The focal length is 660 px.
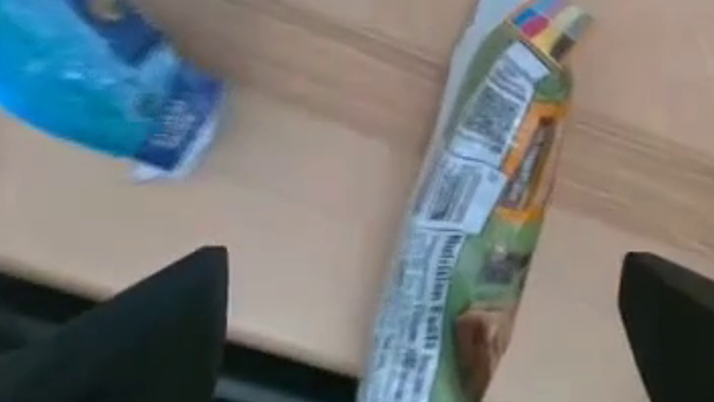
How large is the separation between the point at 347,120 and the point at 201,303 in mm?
85

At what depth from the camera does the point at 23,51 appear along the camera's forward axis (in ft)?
0.425

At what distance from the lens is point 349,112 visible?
16.1 centimetres

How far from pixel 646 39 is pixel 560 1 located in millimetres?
24

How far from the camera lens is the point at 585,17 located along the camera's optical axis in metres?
0.147

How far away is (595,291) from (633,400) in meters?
0.042

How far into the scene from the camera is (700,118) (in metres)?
0.159

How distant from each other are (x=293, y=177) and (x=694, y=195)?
4.10 inches

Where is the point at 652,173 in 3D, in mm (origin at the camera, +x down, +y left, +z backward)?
(-7, -76, -166)

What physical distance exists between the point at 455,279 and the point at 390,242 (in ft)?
0.085

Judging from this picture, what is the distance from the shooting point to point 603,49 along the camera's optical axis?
15.2 cm

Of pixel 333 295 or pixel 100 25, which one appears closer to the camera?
pixel 100 25

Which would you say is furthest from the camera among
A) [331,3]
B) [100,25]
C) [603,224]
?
[603,224]

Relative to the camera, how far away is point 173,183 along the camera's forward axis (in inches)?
6.72

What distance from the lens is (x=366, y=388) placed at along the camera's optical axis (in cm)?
17.7

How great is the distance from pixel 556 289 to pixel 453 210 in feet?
0.157

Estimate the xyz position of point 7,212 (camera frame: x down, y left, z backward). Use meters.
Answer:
(0.003, 0.093, -0.176)

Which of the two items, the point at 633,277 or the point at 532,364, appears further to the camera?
the point at 532,364

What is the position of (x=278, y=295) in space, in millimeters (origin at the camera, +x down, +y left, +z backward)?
(26, 22, -185)

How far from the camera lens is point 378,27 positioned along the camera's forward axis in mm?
152

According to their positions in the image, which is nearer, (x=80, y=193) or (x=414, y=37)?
(x=414, y=37)

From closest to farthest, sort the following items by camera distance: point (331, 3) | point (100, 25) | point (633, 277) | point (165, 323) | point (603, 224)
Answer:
point (165, 323)
point (633, 277)
point (100, 25)
point (331, 3)
point (603, 224)

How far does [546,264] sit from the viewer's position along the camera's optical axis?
0.178m
